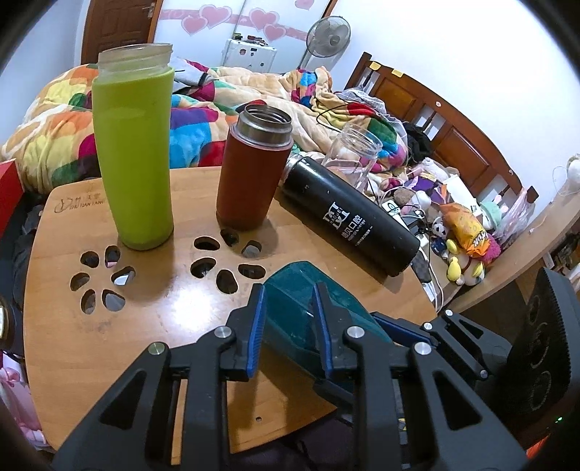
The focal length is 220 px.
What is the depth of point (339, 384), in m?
0.105
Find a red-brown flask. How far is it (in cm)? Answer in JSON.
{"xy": [250, 170], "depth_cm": 18.7}
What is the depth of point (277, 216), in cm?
28.5
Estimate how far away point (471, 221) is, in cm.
62.2
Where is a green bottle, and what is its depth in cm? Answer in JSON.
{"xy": [134, 159], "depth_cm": 12.0}
